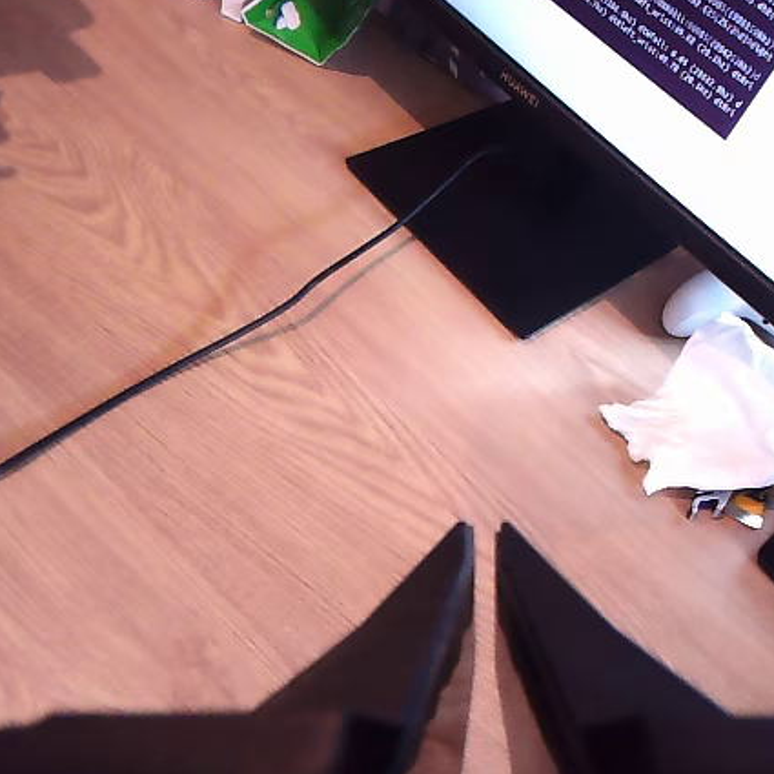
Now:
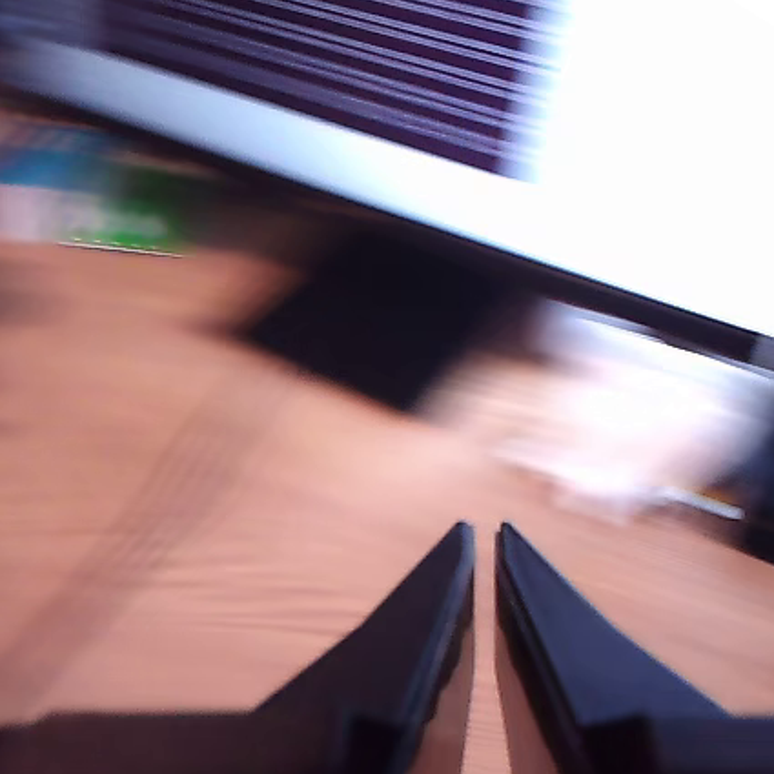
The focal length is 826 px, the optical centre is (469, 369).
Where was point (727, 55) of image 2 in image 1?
out of view
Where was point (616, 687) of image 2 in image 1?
on the gripper
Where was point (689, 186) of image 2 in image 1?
out of view
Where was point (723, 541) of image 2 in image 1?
[750, 553]
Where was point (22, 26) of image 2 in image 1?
out of view
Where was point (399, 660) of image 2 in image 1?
on the gripper
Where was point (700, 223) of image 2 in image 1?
out of view
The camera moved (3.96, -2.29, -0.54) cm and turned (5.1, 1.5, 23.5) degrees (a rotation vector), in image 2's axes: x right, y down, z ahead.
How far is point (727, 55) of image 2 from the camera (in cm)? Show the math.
Same point in image 1: out of view, so can't triangulate
Depth by eye ≈ 36.2 cm
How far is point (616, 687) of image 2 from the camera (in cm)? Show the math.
Same point in image 1: it moves with the camera, so can't triangulate
Depth by eye ≈ 8.2 cm
